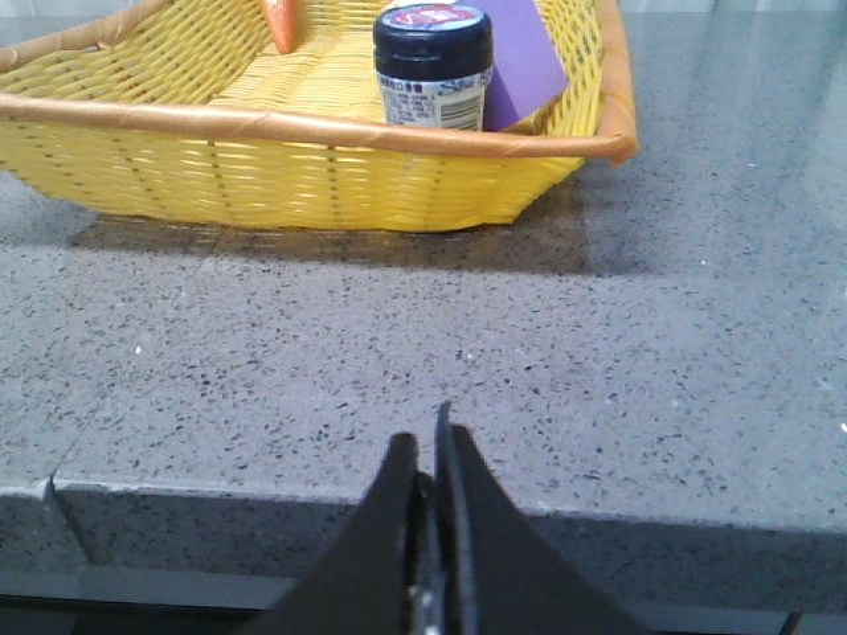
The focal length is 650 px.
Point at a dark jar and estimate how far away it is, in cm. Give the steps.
Location: (433, 60)
Edge pixels: (375, 66), (491, 66)
Apparent size = 491 - 375 = 116 px
Real size ≈ 4.6 cm
Distance = focal length × real size / apparent size = 650 × 4.6 / 116 = 25.8 cm
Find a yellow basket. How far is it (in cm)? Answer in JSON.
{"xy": [306, 173], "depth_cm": 25.1}
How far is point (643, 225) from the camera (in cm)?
29.7
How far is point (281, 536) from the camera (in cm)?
18.4
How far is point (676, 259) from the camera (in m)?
0.272
